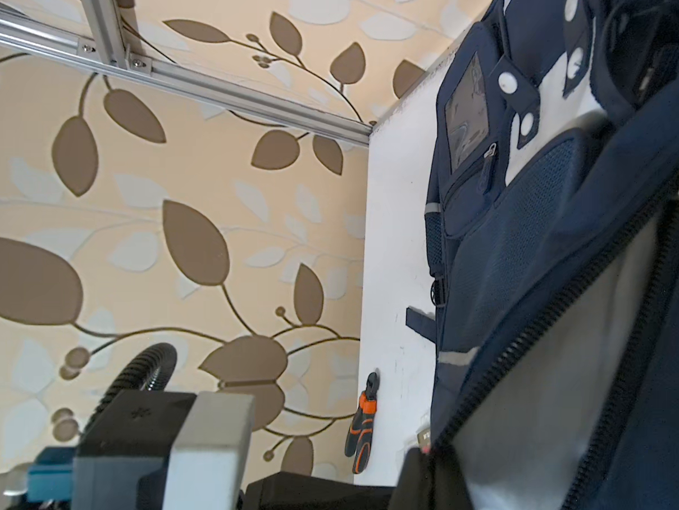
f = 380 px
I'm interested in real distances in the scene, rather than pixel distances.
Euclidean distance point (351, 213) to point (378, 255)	171 millimetres
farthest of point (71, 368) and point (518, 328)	Point (71, 368)
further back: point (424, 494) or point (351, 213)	Point (351, 213)
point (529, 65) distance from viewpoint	233 millimetres
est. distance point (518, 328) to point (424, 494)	40 millimetres
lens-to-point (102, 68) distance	700 millimetres
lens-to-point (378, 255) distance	660 millimetres
